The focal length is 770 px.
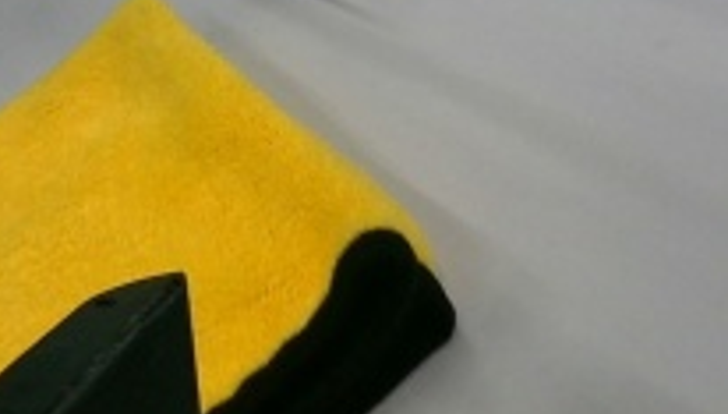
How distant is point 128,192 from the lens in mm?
213

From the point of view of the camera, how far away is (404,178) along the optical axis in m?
0.201

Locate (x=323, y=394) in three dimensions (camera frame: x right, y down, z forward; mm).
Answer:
(-8, 39, 158)

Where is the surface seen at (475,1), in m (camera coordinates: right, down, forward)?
(0.035, -0.063, 0.238)

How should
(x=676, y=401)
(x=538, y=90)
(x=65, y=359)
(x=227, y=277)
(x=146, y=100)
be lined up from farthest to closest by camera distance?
(x=146, y=100) > (x=538, y=90) > (x=227, y=277) > (x=676, y=401) > (x=65, y=359)

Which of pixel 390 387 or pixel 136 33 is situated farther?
pixel 136 33

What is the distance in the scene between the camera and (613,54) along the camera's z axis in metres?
0.209

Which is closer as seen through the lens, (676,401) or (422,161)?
(676,401)

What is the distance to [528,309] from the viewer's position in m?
0.167

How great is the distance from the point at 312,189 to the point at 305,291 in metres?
0.028

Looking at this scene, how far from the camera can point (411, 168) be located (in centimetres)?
20.2

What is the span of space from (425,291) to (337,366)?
0.080 ft

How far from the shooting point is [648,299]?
0.161m

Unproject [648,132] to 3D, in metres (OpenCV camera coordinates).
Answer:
(0.072, -0.019, 0.189)

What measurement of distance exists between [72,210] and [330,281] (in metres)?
0.087

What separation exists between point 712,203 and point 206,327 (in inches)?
4.74

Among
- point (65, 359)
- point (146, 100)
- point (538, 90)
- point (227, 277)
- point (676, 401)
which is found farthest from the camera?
point (146, 100)

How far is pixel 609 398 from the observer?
5.89 inches

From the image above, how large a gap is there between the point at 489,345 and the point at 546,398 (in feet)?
0.057

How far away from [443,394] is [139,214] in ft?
0.317

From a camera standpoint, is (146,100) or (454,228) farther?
(146,100)

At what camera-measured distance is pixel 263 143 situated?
8.09 inches

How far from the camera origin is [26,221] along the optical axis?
217 millimetres
